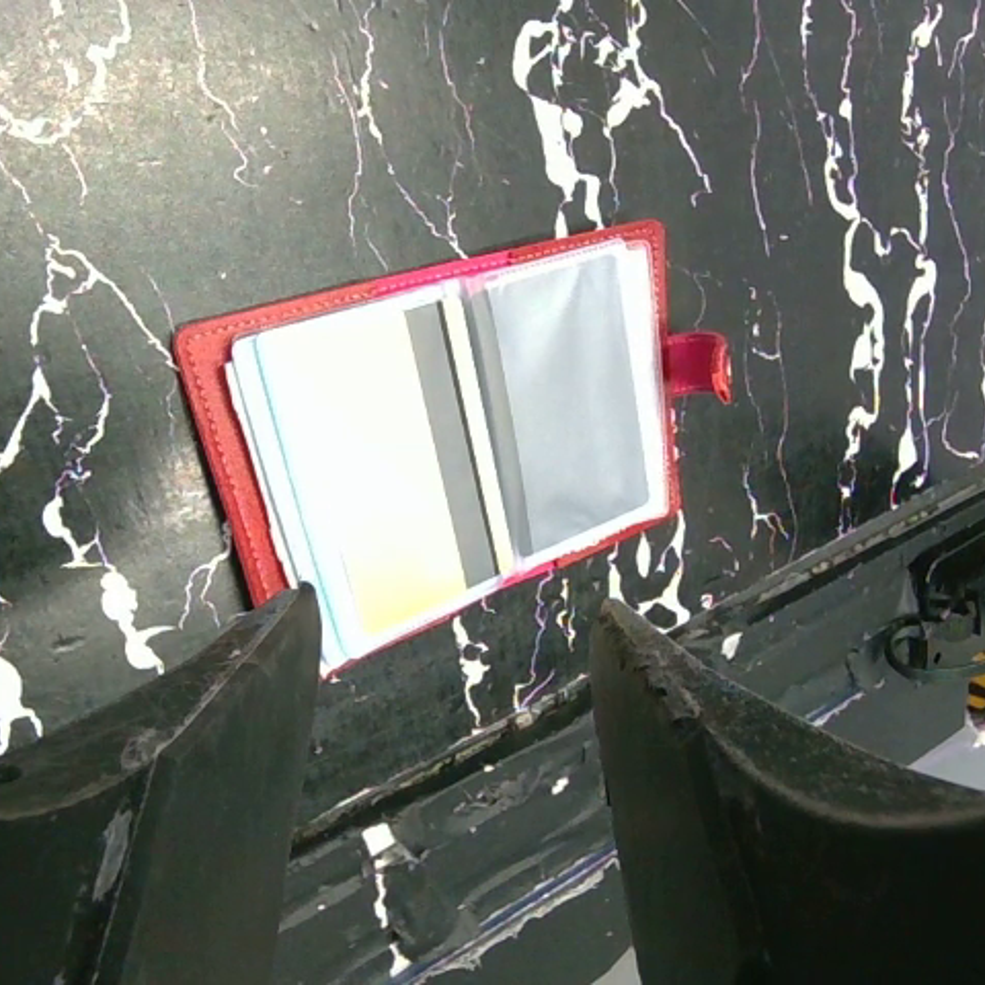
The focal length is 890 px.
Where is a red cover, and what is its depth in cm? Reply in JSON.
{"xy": [692, 353], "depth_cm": 29.8}
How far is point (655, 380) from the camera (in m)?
0.292
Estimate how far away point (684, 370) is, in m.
0.302
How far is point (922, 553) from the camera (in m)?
0.430
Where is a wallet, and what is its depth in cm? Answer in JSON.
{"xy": [431, 405], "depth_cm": 25.4}
